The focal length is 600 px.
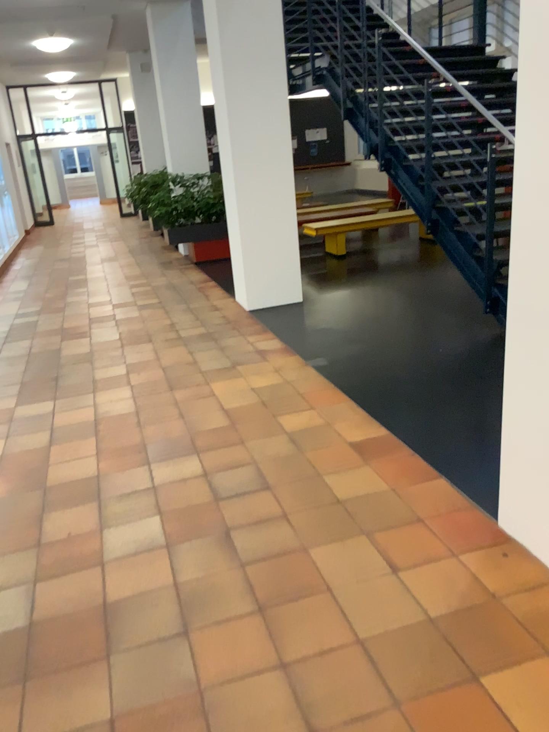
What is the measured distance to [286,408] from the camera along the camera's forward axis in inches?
143

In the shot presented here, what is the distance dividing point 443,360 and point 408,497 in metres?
1.71

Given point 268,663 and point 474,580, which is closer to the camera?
point 268,663

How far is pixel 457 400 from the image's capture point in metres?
3.51

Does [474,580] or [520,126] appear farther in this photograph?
[474,580]

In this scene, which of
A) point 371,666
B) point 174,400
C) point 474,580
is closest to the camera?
point 371,666

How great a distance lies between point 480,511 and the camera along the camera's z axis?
2.49m

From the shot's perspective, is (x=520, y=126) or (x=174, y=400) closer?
(x=520, y=126)

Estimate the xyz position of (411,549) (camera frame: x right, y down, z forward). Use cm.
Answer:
(53, 72, 230)

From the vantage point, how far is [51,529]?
2641 mm

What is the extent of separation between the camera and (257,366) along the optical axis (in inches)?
173

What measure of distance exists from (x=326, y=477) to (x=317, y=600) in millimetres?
812

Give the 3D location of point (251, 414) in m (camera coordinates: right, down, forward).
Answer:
(-0.13, 0.34, 3.59)

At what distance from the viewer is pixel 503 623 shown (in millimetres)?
1910

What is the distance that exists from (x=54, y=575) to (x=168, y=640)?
0.64 metres

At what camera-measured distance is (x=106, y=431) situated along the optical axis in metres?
3.56

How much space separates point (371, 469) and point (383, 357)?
157 centimetres

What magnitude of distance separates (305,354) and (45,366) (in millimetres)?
2081

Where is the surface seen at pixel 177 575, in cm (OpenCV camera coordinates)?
(-36, 81, 226)

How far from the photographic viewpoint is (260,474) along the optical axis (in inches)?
114

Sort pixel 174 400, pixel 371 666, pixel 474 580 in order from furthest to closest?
pixel 174 400 → pixel 474 580 → pixel 371 666

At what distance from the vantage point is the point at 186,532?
2514 mm

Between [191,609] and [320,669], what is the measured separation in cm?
51
